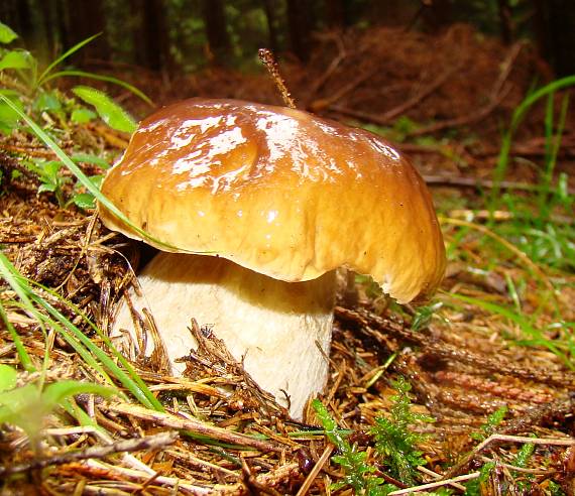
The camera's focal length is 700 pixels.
Could you estimate how far the porcini mushroom at <268, 232> is from the camera? A rough figure will do. Reply in plain English. 22 centimetres, roughly.
Looking at this photo, what's the depth of the green grass blade at <112, 351>? A rough figure will do. Reply in plain English. Somewhere near 23 centimetres.
Can you measure the green grass blade at <112, 351> to the white mushroom stem at <240, 321>? A rough figure will do. Reply in plain English. About 5 centimetres apart.
For my lab report, what is the width of the porcini mushroom at <268, 232>? A rough figure will do. Reply in plain English. I'd put it at 12 centimetres.
